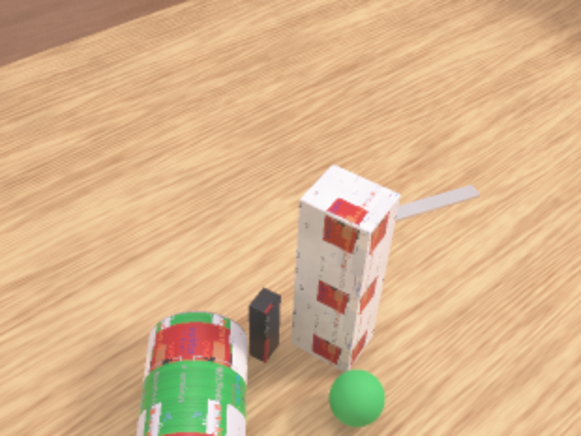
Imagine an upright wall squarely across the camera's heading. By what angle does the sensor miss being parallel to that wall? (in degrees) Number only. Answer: 45
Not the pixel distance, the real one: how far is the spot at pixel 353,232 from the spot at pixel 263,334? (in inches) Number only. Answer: 5.3
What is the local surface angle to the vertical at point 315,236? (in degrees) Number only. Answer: 0
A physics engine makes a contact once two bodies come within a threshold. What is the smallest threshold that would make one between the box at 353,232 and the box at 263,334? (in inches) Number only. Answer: 0.4
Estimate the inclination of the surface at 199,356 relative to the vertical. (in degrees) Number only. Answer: 82
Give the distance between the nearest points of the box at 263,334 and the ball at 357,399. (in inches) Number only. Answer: 2.4
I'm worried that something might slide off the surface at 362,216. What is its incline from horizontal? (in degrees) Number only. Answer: 1
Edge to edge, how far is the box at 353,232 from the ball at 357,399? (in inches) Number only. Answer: 0.5
